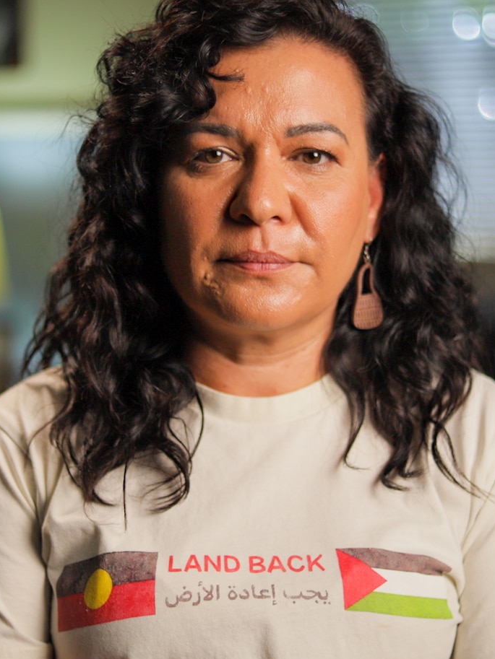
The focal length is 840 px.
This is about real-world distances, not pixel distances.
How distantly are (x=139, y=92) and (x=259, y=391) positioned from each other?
0.43 m

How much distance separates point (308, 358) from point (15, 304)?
2584 mm

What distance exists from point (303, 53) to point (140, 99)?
0.22 m

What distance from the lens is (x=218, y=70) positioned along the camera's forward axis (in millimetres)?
1069

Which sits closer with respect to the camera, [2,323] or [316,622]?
[316,622]

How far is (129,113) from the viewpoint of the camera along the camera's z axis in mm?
1142

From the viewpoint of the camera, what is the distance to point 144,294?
1203 mm

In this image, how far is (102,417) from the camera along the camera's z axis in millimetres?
1144

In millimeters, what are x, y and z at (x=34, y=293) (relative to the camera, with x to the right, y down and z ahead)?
(-898, -152, 3526)

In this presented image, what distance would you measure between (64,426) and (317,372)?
1.18ft

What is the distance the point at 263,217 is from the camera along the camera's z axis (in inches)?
39.9

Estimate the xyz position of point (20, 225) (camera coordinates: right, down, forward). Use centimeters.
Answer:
(-95, -43, 351)

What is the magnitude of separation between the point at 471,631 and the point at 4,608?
1.97ft

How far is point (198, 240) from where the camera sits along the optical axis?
3.45 ft

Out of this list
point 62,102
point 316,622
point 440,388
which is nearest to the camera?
point 316,622

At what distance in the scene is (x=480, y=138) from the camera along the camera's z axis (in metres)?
2.90

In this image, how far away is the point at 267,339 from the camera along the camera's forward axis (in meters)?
1.12

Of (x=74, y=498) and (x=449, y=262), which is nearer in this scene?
(x=74, y=498)

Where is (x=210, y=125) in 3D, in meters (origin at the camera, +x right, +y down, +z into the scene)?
(-0.05, -0.26, 1.06)

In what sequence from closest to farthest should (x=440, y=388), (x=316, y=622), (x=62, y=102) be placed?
(x=316, y=622)
(x=440, y=388)
(x=62, y=102)

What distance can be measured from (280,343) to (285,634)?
37 centimetres

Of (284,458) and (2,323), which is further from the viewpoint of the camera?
(2,323)

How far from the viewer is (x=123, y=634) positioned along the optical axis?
1.00 m
